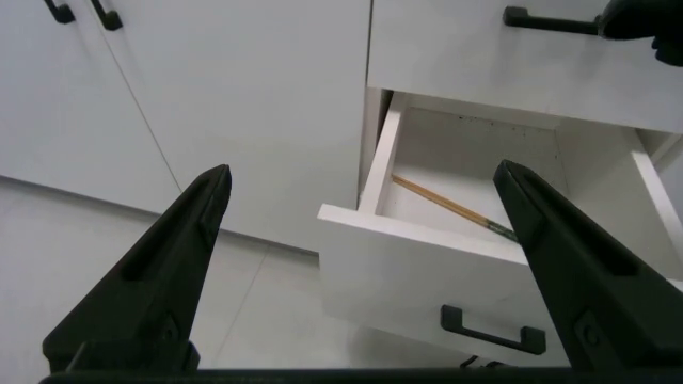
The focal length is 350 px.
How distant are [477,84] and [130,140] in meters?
0.612

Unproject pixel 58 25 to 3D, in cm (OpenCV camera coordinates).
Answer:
(-41.6, -25.4, 51.5)

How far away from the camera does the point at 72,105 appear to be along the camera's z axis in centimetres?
63.3

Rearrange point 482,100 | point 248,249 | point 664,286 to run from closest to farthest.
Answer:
point 664,286 < point 482,100 < point 248,249

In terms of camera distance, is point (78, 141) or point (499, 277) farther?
point (78, 141)

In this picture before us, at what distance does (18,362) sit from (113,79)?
2.116 feet

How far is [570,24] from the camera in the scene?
32.8 cm

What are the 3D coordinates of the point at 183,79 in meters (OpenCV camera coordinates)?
(-0.233, -0.175, 0.520)

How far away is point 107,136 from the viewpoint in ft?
2.190

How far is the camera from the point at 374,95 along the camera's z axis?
463 mm

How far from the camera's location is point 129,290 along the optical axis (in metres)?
0.076

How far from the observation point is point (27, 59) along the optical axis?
583mm

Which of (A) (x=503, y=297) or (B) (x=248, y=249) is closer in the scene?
(A) (x=503, y=297)

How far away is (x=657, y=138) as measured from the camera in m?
0.430

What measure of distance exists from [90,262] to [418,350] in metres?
0.820

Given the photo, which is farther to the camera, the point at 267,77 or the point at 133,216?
the point at 133,216

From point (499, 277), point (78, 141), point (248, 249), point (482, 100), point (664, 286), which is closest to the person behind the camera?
point (664, 286)

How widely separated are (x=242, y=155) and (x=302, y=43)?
0.793 ft

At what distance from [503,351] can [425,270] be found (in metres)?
0.169

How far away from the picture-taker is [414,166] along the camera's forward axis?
599 millimetres

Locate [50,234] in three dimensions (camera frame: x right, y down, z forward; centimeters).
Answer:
(-76.7, 10.1, 92.2)

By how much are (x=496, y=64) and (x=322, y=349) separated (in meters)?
0.625

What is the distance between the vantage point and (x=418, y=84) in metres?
0.433
